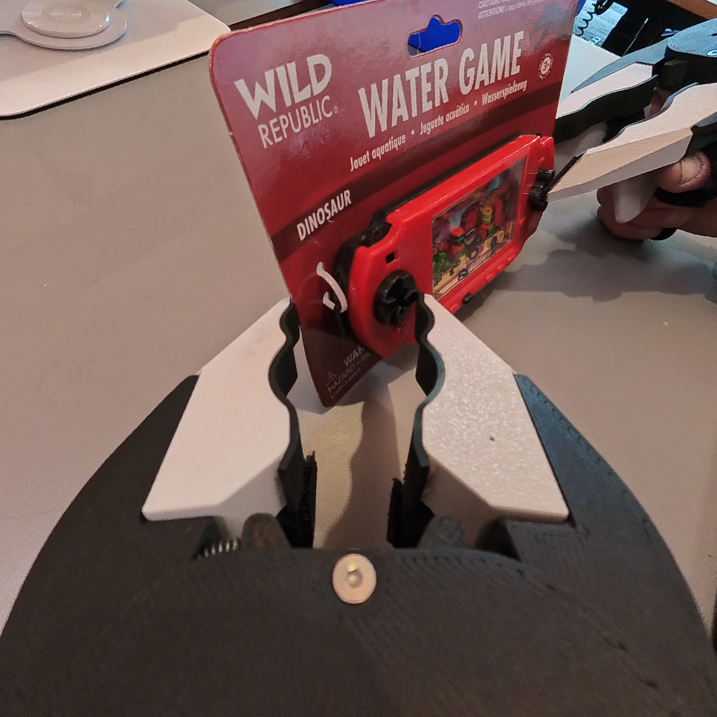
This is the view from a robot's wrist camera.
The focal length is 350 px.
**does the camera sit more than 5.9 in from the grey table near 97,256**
Yes

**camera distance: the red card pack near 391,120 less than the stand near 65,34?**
Yes

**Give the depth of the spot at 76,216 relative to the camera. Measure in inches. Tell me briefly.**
The spot at 76,216 sits 8.1 in from the camera.

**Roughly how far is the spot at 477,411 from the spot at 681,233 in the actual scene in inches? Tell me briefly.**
Going straight from the spot at 477,411 to the spot at 681,233 covers 13.6 in.

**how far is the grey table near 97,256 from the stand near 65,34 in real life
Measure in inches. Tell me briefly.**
Between the stand near 65,34 and the grey table near 97,256, the distance is 8.8 in.

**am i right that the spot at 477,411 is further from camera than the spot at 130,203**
No

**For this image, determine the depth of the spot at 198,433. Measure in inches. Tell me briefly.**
Along the camera's viewing axis, the spot at 198,433 is 3.0 in out.

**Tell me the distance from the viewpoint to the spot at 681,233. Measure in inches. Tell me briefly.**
Relative to the camera, the spot at 681,233 sits at a depth of 11.5 in.

